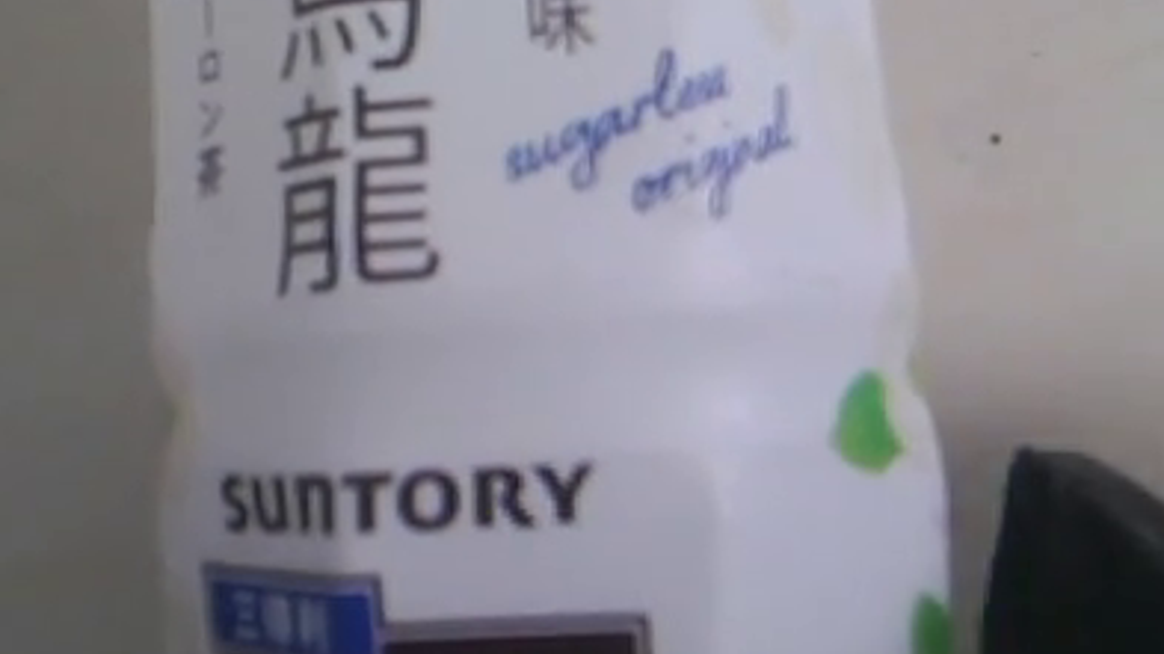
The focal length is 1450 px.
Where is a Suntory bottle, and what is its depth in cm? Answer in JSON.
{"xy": [522, 255], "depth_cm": 9.7}
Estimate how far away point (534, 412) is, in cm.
9.5
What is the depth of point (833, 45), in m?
0.110
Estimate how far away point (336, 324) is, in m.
0.099
